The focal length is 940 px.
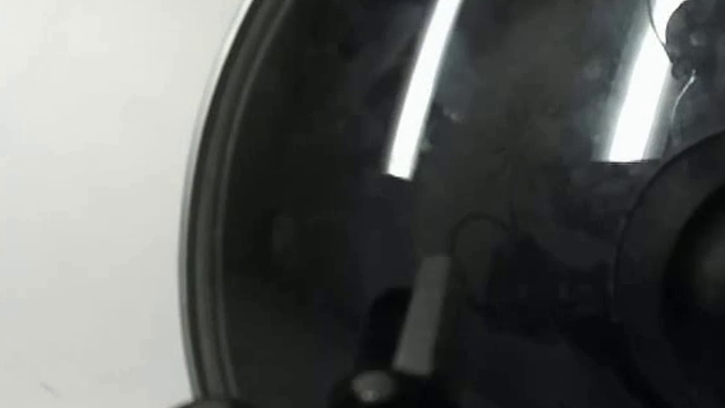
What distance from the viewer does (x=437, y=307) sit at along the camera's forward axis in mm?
137

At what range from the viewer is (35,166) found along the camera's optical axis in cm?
35.7

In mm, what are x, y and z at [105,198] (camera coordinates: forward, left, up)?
(351, 87, 2)

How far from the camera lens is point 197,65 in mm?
343

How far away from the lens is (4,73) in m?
0.359

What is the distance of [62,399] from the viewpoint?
0.356 meters

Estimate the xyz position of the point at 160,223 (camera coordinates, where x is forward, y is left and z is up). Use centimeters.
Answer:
(34.7, 6.8, -0.7)

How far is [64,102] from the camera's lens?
354mm

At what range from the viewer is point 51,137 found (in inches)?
13.99

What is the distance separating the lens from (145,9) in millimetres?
346

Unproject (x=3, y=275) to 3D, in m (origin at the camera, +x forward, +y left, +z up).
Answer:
(0.361, 0.123, -0.025)

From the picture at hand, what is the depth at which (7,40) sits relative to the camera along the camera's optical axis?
359 millimetres
